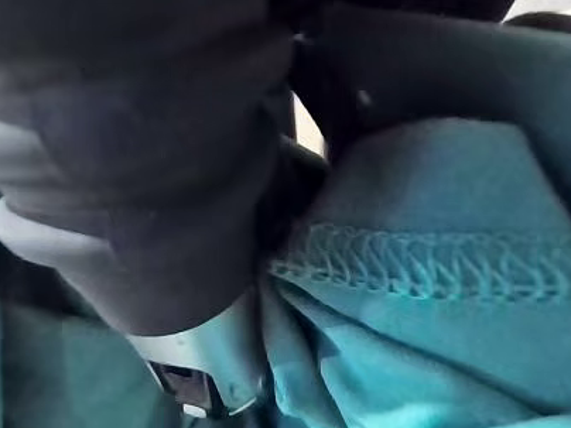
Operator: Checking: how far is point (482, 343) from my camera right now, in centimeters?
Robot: Roughly 6.2 centimeters.
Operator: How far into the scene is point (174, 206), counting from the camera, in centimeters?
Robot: Roughly 6.2 centimeters from the viewpoint.
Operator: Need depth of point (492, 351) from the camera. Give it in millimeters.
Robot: I'd say 62 millimeters.
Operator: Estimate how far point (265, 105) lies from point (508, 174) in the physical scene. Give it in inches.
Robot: Around 1.5 inches.
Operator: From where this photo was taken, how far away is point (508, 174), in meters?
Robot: Around 0.062 meters.
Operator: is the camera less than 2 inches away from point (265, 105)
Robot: nope
